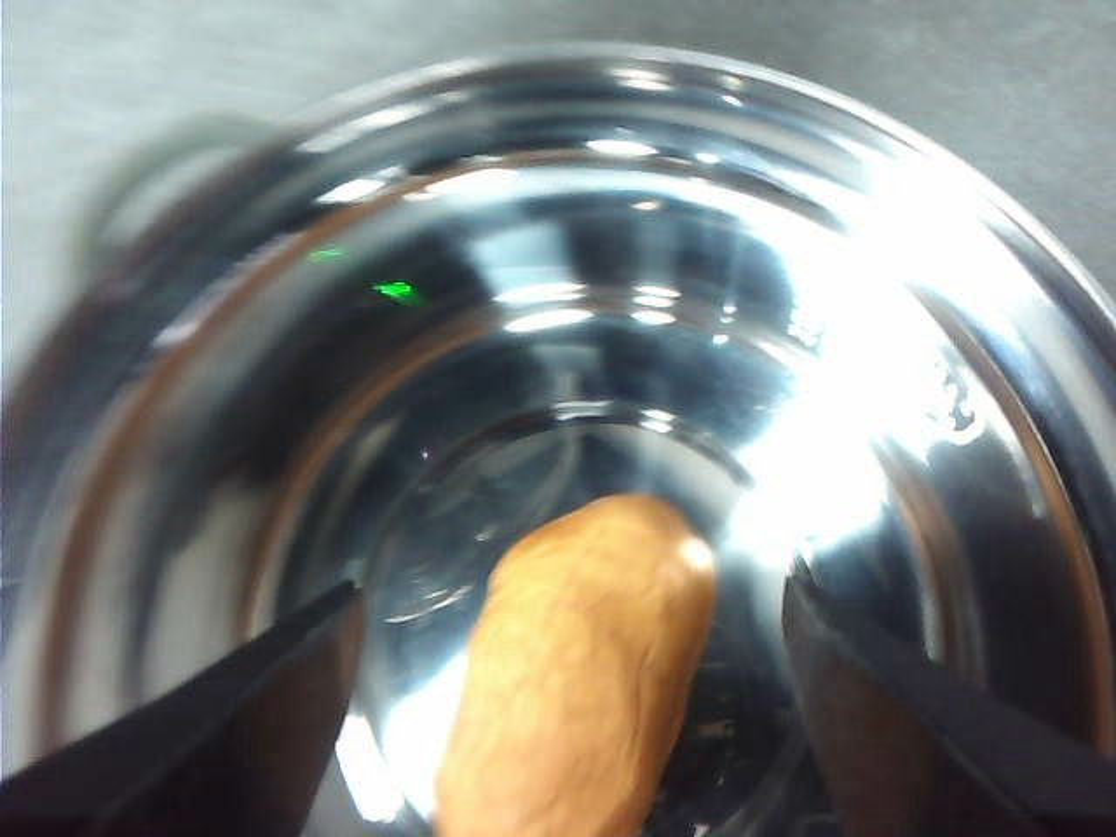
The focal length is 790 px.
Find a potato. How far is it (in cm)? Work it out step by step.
Pixel: (586, 640)
Opposite edges: (470, 647), (685, 701)
Size in the image = √((685 − 470)² + (701 − 647)²) = 222 px
Actual size ≈ 4.8 cm
Distance = focal length × actual size ÷ size in the image = 790 × 4.8 ÷ 222 = 17.1 cm
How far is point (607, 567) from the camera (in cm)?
16.8
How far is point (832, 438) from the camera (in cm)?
20.0
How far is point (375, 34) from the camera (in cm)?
34.3
